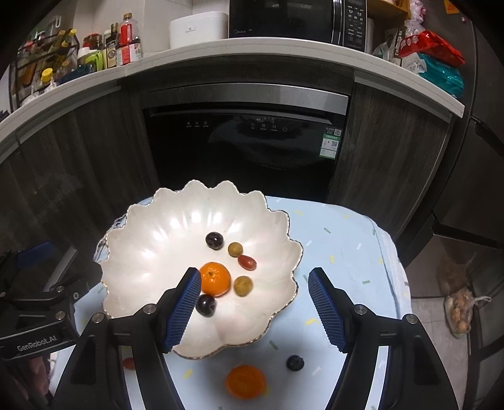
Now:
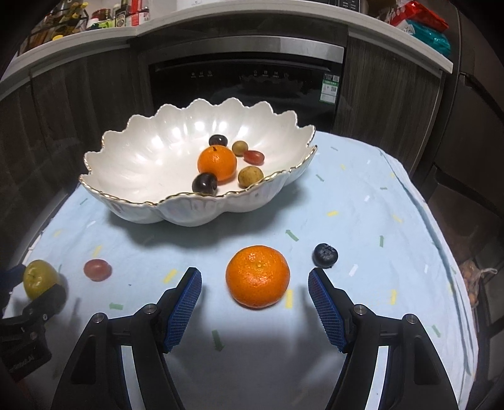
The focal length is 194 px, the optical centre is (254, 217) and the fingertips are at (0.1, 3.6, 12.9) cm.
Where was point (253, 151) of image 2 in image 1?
[247, 257]
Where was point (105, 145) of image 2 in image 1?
[110, 248]
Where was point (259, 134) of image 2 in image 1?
[252, 231]
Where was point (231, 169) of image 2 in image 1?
[227, 289]
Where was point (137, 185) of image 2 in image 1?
[148, 289]
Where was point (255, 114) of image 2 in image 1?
[249, 209]
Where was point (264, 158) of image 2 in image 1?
[256, 264]
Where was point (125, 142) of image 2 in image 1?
[128, 238]
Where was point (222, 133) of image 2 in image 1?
[218, 228]
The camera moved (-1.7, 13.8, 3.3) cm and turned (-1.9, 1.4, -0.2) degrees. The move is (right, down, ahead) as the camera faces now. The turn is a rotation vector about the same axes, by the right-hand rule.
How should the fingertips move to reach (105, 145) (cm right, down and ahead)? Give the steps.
Same point in image 1: (110, 248)
Lens distortion: too large to triangulate
Estimated depth ≈ 19.2 cm
Right of the camera ≈ -20.4 cm
Down from the camera ≈ -9.9 cm
From the fingertips = (right, down, depth) - fingertips = (-20.4, -9.9, 19.2) - (0.1, 3.6, 12.9) = (-20.5, -13.5, 6.3) cm
Would closing now pinch that exact spot? no
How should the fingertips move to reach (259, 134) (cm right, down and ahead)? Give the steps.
Same point in image 1: (252, 231)
Lens distortion: small
Without the rotation = (252, 231) rotated by (1.9, -1.4, 0.2) degrees = (247, 225)
Shift in y = 225 - 134 = 91 px
Pixels from centre = 225 - 217 = 8 px
Depth = (focal length * move down - pixels from centre * move ahead) / shift = (194 * 13.8 - 8 * 3.3) / 91 = (2677.2 - 26.4) / 91 = 2650.8 / 91 = 29.1 cm
Right of the camera ≈ 0.7 cm
Down from the camera ≈ -13.4 cm
From the fingertips = (right, down, depth) - fingertips = (0.7, -13.4, 29.1) - (0.1, 3.6, 12.9) = (0.6, -17.0, 16.2) cm
Would closing now pinch that exact spot? no
